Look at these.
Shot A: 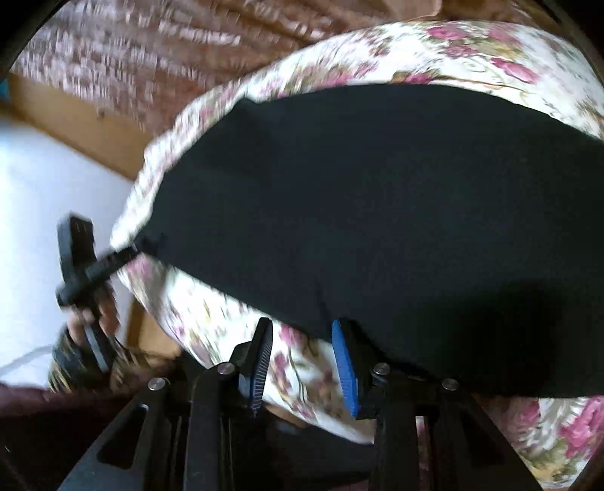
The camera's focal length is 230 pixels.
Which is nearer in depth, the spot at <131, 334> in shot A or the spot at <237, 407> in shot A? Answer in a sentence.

The spot at <237, 407> in shot A is nearer the lens.

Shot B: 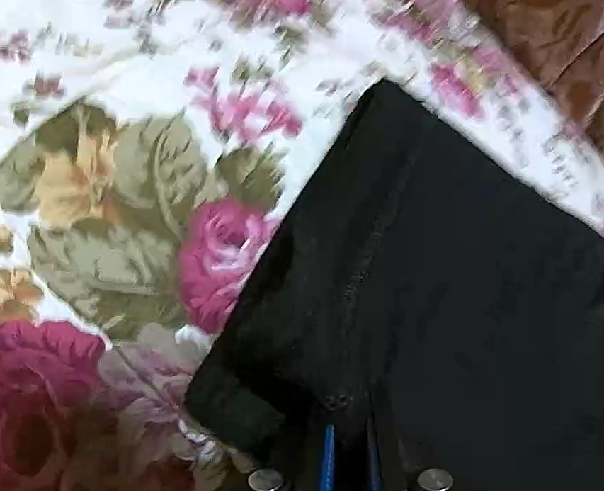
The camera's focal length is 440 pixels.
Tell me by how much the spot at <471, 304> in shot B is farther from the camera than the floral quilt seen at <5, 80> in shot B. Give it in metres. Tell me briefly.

Estimated 0.046 m.

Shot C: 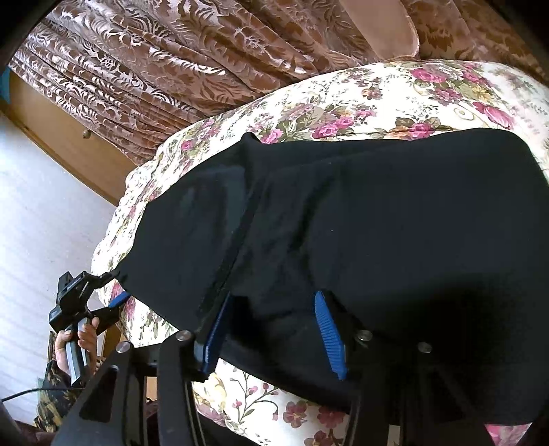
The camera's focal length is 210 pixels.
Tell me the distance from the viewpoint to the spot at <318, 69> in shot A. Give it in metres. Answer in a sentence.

The depth is 0.257 m.

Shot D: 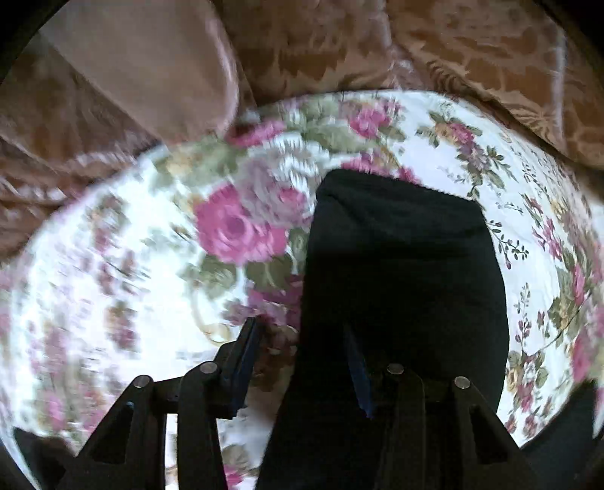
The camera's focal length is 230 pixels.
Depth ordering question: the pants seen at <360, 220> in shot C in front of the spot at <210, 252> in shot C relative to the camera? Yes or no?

Yes.

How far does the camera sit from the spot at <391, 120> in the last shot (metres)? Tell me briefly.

Close to 0.168 m.

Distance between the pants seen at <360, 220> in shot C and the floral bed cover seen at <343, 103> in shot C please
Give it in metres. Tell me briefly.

Around 0.230 m.

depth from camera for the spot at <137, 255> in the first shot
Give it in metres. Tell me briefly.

Close to 0.333 m.

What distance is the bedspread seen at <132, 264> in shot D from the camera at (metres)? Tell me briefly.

Roughly 0.136 m from the viewpoint.

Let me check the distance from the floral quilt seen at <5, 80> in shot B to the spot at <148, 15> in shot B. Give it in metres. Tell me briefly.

Somewhere around 0.089 m.

